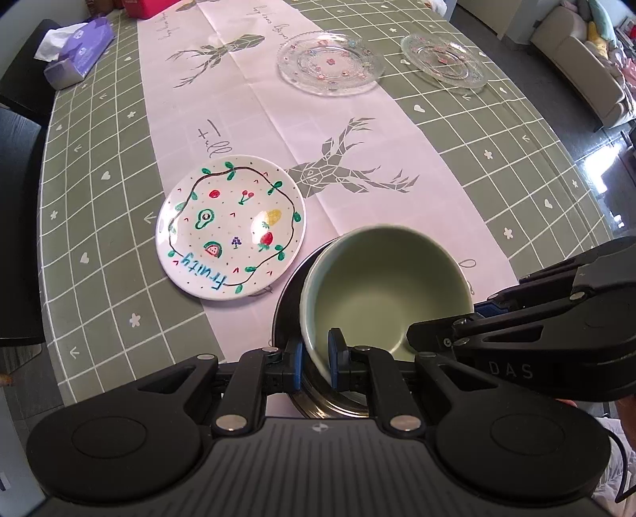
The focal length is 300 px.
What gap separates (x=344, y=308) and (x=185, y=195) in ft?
0.677

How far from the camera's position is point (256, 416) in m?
0.063

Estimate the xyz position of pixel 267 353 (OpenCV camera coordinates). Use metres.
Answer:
(-0.020, 0.033, 0.108)

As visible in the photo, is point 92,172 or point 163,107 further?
point 163,107

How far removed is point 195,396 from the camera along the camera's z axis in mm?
71

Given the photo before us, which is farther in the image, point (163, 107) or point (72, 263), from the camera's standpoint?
point (163, 107)

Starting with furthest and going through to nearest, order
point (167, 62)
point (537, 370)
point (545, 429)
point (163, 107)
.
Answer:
1. point (167, 62)
2. point (163, 107)
3. point (537, 370)
4. point (545, 429)

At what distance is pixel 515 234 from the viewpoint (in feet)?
0.952

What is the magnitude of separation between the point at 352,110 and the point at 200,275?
256 mm

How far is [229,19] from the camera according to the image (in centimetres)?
38.7

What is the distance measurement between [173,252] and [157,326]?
2.89 inches

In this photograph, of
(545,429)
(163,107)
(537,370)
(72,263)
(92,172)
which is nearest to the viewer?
(545,429)

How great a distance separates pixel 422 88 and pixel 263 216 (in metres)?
0.291

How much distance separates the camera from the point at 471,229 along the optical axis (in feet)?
0.947

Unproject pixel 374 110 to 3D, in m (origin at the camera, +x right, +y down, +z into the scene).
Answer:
(0.068, -0.191, 0.326)

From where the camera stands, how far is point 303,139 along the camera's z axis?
31.0 centimetres

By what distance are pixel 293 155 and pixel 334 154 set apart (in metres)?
0.044

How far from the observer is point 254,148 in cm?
30.5

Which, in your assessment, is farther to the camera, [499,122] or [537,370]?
[499,122]

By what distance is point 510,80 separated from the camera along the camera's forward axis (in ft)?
1.230

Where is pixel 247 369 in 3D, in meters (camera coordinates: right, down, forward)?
(-0.023, 0.033, 0.090)

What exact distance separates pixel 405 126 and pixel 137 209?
0.327 m

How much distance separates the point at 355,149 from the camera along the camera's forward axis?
0.308 meters
